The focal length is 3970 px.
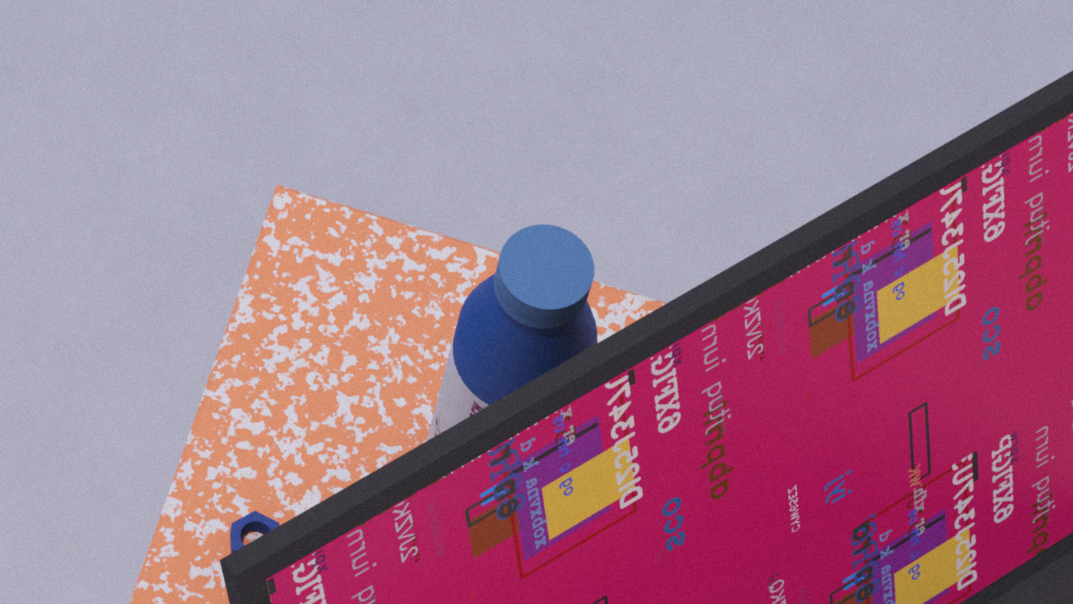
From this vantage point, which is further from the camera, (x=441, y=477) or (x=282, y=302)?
(x=282, y=302)

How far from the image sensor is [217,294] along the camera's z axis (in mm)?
2442

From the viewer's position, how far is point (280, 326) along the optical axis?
137.2 centimetres

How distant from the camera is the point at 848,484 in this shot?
1.261 m

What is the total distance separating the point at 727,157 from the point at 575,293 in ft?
4.321

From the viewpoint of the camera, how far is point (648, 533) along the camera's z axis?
3.976 feet

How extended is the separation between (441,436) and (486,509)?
3.2 cm

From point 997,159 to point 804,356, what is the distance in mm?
85

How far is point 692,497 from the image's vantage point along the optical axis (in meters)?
1.216

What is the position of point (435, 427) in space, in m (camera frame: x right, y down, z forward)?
(-0.034, 0.042, 1.322)

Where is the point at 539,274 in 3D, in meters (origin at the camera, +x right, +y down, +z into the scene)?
(0.001, -0.009, 1.230)

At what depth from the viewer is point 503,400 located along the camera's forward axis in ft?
3.768

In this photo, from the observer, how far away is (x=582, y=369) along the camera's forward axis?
1154mm

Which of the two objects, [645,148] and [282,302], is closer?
[282,302]

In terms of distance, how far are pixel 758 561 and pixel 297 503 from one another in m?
0.175

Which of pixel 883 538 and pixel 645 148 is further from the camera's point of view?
pixel 645 148

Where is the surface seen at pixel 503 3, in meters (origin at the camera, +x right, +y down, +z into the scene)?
(-0.021, -0.193, 2.569)

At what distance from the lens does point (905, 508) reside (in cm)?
128.7

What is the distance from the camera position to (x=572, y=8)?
2.574 m

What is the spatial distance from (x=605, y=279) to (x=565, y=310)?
125.7cm

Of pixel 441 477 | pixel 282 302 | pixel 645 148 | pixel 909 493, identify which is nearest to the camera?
pixel 441 477

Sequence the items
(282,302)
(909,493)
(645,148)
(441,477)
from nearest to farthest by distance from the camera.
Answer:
(441,477)
(909,493)
(282,302)
(645,148)

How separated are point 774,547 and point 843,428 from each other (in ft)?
0.147
